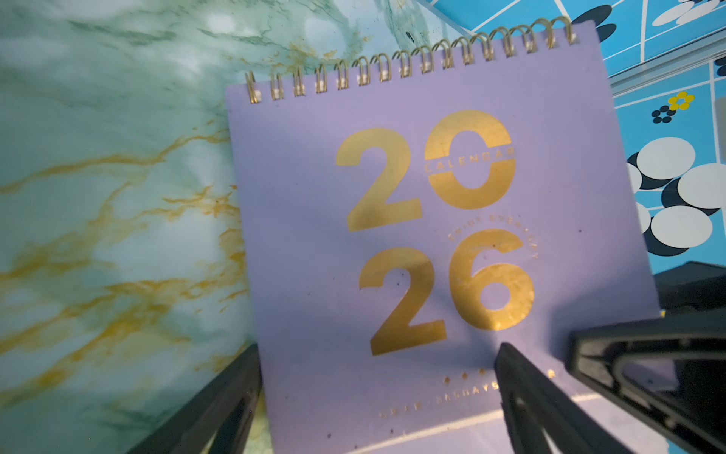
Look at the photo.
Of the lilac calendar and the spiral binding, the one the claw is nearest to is the lilac calendar.
